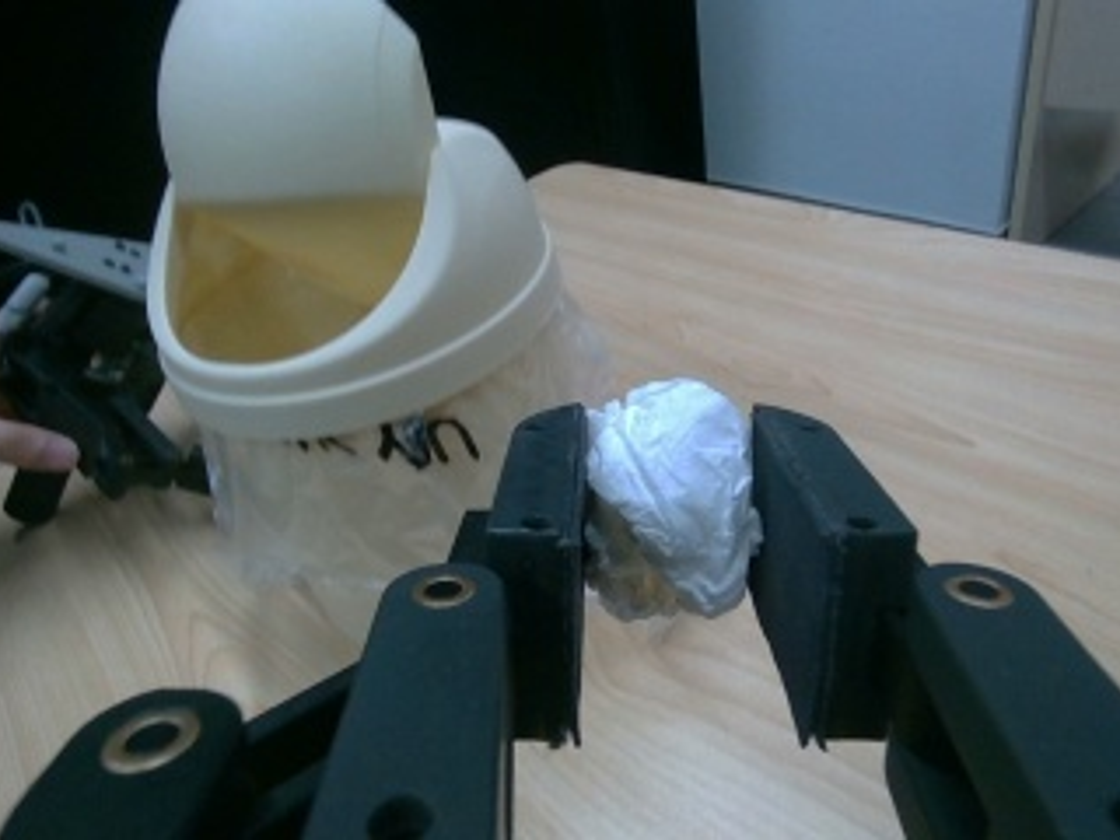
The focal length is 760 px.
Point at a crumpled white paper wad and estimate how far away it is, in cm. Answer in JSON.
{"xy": [670, 488], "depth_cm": 9.2}
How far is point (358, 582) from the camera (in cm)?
24.7
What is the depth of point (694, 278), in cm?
50.4
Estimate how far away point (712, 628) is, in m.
0.281
